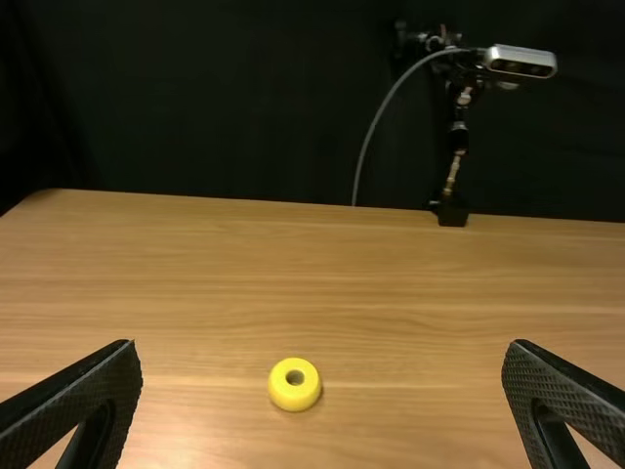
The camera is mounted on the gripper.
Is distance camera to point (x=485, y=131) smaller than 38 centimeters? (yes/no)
No.
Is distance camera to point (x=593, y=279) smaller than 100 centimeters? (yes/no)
Yes.
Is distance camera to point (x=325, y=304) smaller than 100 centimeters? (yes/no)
Yes.
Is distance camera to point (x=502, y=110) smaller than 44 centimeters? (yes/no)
No.
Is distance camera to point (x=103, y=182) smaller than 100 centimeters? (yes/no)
Yes.
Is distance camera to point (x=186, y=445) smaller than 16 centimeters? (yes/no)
No.
